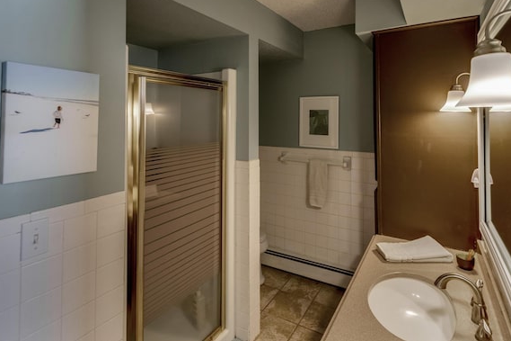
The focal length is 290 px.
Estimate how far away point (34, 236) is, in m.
0.96
